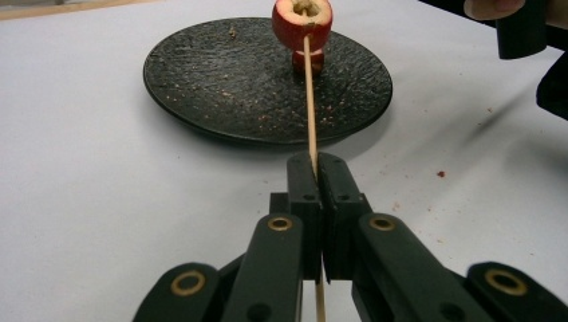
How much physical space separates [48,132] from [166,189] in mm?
104

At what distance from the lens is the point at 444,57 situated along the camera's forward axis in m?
0.350

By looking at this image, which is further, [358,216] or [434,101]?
[434,101]

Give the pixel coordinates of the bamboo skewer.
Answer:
(310,101)

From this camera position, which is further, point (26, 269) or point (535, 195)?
point (535, 195)

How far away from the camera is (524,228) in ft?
0.585

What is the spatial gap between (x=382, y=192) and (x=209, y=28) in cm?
23.7

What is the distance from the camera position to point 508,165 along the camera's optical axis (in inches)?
8.63

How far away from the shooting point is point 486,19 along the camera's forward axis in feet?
0.590

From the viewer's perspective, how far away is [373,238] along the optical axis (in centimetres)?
6.5

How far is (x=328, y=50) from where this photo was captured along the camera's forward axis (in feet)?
0.966

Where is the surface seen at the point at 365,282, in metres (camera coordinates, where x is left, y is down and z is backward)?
(-0.020, 0.029, -0.070)

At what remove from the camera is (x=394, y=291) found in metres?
0.053

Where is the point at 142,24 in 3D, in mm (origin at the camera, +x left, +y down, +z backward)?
(166, -160, -339)

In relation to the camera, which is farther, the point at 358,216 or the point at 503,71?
the point at 503,71

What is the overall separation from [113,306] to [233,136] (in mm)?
105

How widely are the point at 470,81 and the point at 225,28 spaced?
0.883ft

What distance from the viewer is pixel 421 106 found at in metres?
0.268
